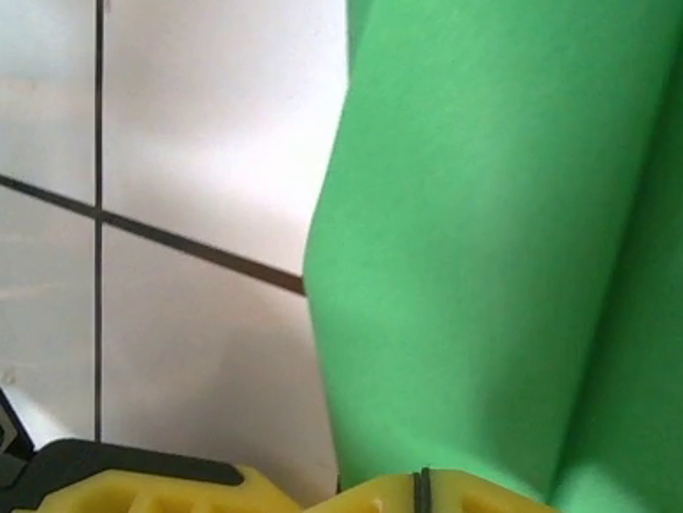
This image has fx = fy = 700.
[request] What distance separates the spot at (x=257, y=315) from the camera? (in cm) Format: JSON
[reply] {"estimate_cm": 15.2}
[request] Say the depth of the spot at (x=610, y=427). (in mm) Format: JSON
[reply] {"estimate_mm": 95}
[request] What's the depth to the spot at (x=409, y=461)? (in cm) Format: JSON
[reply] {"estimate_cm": 10.1}
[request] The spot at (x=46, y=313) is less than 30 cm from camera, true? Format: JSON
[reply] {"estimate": true}
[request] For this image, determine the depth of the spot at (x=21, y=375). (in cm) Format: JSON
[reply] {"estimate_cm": 24.9}
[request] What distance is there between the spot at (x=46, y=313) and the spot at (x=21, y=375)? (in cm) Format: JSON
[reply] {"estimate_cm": 3.5}
